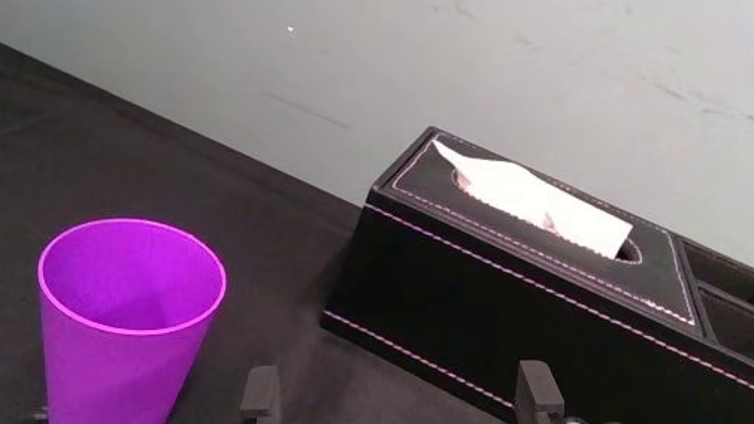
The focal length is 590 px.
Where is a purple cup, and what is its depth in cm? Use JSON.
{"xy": [132, 288], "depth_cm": 24.9}
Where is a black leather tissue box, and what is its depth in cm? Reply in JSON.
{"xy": [665, 338], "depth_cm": 27.0}
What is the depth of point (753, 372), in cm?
26.3
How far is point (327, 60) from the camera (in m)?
0.712
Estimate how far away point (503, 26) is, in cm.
63.0
